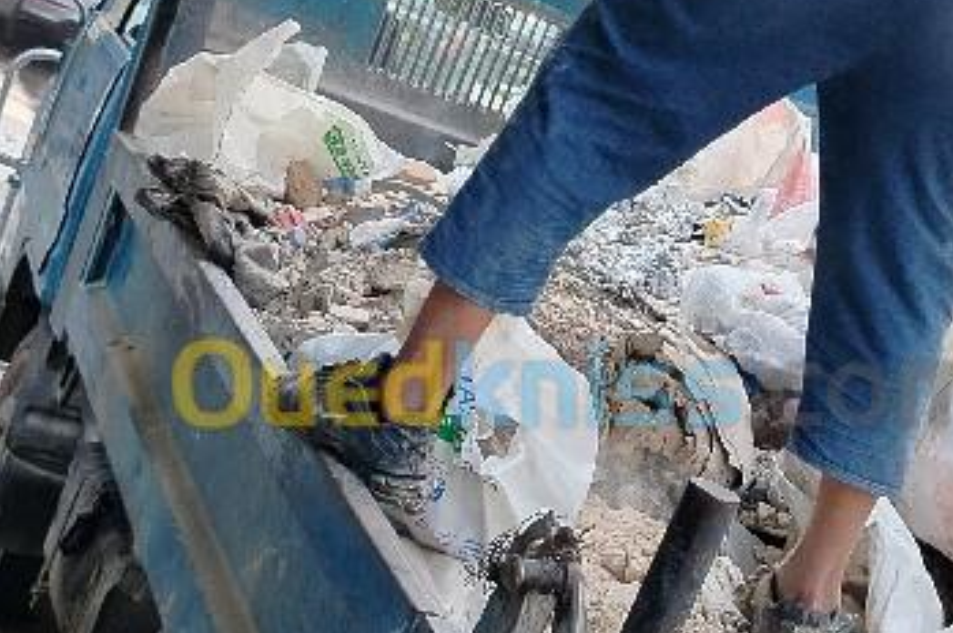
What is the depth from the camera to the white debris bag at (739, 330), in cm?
337.3
